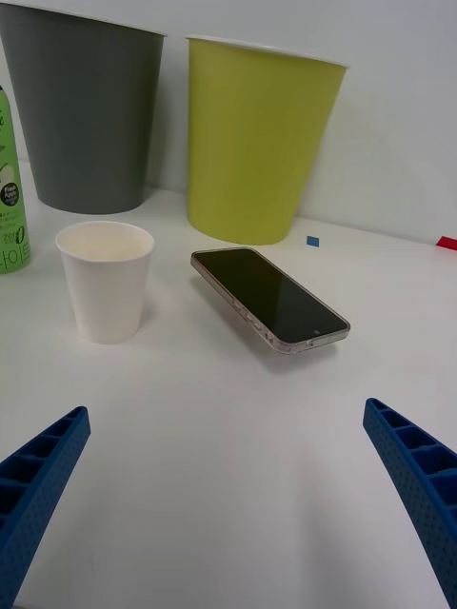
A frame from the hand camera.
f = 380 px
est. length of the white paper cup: 10 cm
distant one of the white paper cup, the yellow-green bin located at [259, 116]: the yellow-green bin
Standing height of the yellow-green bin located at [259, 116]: 22 cm
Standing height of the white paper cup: 8 cm
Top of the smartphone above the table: 4 cm
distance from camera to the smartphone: 32 cm
